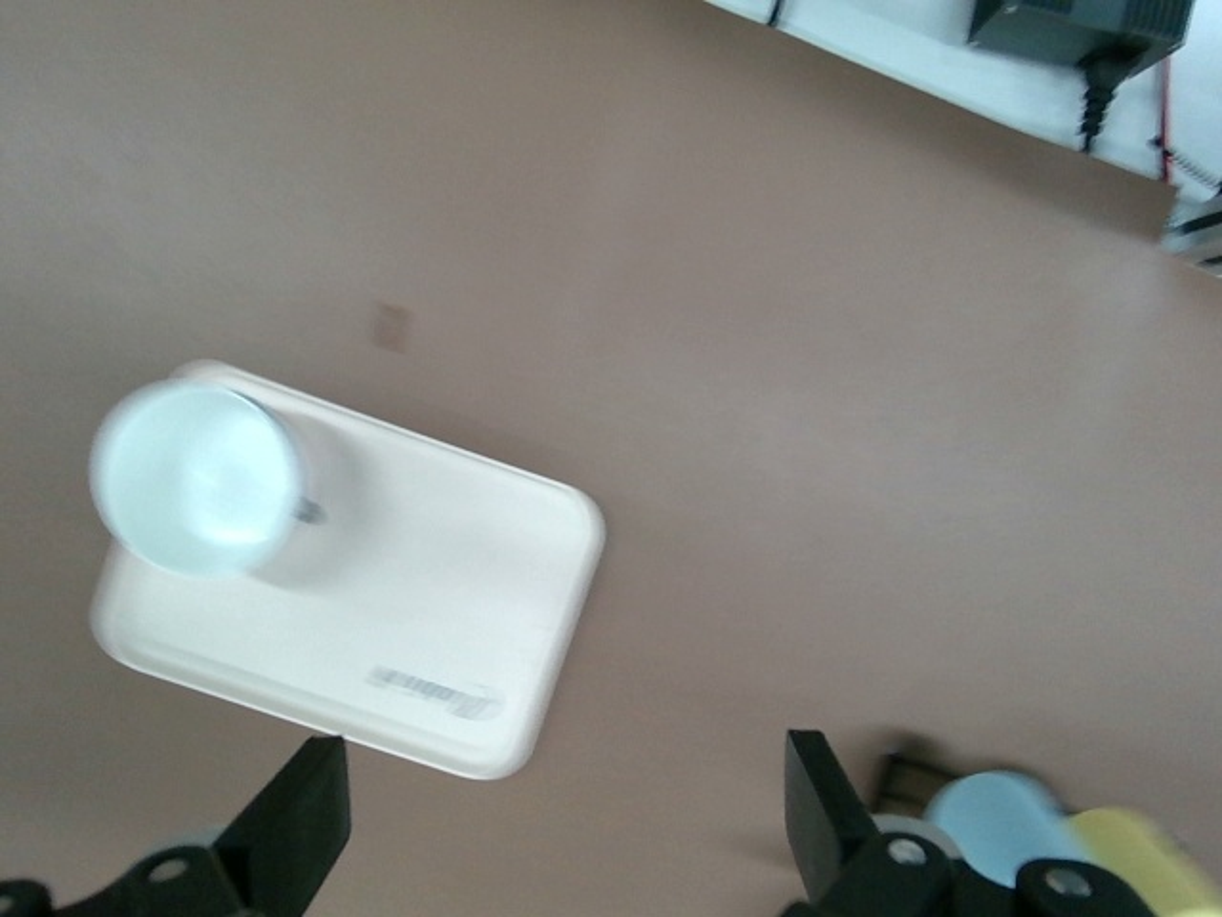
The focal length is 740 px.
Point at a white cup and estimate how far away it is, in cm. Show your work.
Position in the image: (201, 478)
Edges: (127, 548), (264, 411)
Apparent span = sqrt((264 - 127)**2 + (548 - 411)**2) = 194 px
True span ~ 11.7 cm
Distance from the camera = focal length * true span / apparent span = 740 * 11.7 / 194 = 44.6 cm
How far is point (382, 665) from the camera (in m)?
0.524
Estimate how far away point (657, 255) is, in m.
0.510
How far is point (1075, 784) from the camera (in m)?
0.549
